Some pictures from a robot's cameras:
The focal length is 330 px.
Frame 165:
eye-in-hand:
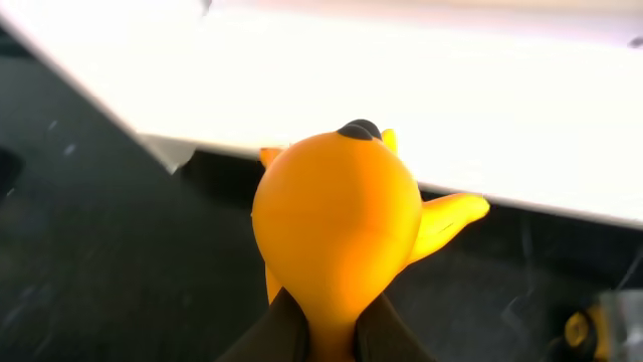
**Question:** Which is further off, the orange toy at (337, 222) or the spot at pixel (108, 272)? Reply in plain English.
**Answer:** The more distant is the spot at pixel (108, 272).

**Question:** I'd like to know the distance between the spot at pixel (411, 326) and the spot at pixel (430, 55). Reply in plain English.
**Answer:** 9.5 inches or so.

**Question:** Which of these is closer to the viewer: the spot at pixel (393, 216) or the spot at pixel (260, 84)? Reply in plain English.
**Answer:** The spot at pixel (393, 216).

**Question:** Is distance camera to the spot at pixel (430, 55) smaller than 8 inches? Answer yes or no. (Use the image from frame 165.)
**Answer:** No

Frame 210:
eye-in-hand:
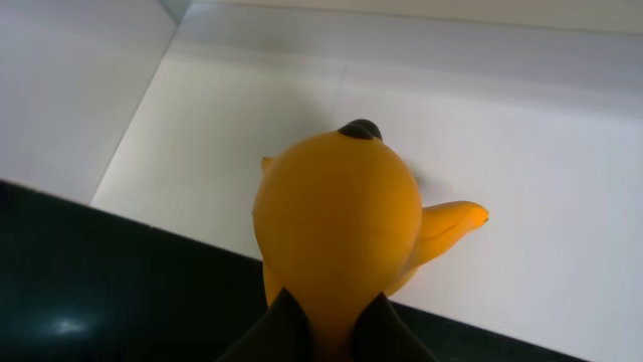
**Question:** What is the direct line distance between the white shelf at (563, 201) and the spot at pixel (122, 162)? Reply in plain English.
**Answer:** I'd say 11.5 inches.

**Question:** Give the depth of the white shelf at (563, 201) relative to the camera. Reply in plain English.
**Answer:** Somewhere near 7.0 inches.

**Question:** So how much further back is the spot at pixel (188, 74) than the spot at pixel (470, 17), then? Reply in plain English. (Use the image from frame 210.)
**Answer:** Depth difference is 1.6 inches.

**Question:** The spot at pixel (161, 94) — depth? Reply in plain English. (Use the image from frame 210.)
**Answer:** Approximately 10.3 inches.

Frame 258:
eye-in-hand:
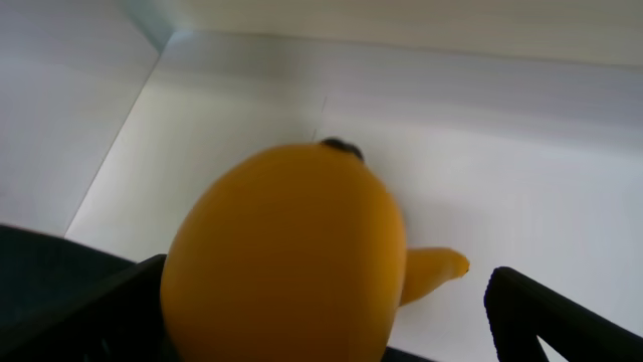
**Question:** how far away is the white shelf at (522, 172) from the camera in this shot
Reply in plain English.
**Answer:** Depth: 7.4 inches.

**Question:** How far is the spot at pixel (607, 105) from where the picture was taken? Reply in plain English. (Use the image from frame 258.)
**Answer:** Its depth is about 7.6 inches.

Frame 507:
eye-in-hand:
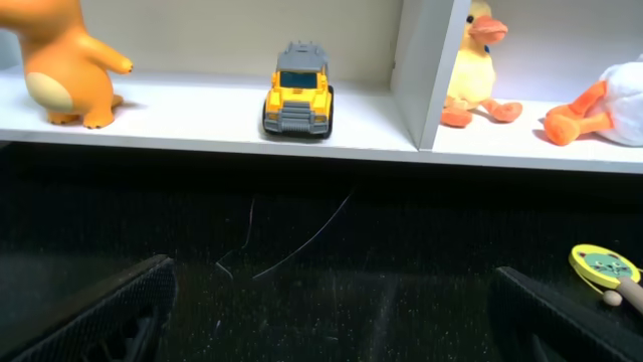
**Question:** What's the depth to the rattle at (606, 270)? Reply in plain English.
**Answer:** About 11.2 inches from the camera.

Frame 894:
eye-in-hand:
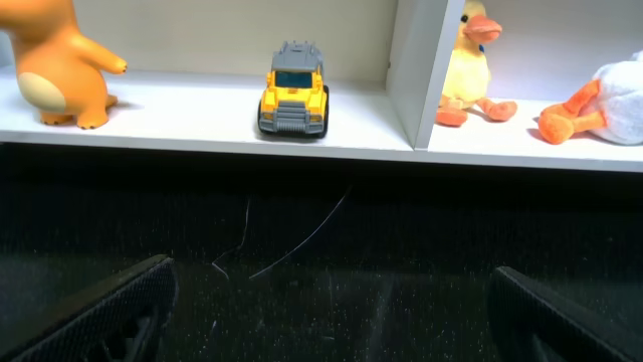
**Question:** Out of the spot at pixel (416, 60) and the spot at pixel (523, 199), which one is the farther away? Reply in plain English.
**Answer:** Farther: the spot at pixel (523, 199)

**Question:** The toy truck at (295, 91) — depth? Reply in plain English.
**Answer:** 10.8 inches from the camera.

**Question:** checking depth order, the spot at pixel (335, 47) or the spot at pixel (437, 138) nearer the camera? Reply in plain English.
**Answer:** The spot at pixel (437, 138), I think.

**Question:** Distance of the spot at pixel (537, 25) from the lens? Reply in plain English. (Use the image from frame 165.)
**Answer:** Somewhere near 11.5 inches.

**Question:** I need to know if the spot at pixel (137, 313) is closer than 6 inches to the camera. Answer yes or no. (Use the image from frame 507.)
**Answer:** Yes

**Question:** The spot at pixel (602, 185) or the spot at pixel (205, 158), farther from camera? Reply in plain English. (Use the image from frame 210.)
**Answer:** The spot at pixel (205, 158), it's more distant.

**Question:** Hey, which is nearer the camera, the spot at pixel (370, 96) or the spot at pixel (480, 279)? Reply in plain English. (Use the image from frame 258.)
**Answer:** The spot at pixel (480, 279), it seems.

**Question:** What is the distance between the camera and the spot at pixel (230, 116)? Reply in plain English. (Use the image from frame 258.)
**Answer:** The spot at pixel (230, 116) sits about 9.6 inches away.

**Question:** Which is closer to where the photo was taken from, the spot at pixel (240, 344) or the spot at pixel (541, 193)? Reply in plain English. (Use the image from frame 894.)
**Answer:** The spot at pixel (240, 344) sits closer.

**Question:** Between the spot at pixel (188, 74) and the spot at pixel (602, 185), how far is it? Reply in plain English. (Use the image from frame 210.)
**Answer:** It comes to 11.3 inches.

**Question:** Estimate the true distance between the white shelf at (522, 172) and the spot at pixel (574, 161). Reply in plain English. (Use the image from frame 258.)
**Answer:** 1.1 inches

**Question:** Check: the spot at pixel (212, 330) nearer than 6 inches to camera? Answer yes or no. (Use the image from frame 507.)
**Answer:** No

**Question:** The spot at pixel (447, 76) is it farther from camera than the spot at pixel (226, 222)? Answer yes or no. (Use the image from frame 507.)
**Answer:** No

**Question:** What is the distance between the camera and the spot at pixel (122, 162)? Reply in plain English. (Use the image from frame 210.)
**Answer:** The spot at pixel (122, 162) sits about 9.7 inches away.

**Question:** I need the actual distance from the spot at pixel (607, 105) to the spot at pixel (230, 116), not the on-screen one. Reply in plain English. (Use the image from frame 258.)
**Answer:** The distance is about 9.6 inches.

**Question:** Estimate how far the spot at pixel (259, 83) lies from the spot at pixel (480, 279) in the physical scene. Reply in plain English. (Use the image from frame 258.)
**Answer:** Best guess: 7.8 inches.

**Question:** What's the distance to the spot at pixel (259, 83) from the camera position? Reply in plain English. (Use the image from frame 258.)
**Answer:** About 9.8 inches.

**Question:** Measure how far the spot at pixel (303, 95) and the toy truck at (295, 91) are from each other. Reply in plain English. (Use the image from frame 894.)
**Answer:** Somewhere around 0.3 inches.

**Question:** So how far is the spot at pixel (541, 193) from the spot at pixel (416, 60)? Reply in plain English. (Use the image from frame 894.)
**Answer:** Straight line: 10.0 inches.

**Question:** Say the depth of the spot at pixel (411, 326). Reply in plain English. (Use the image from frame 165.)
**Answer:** Roughly 11.1 inches from the viewpoint.

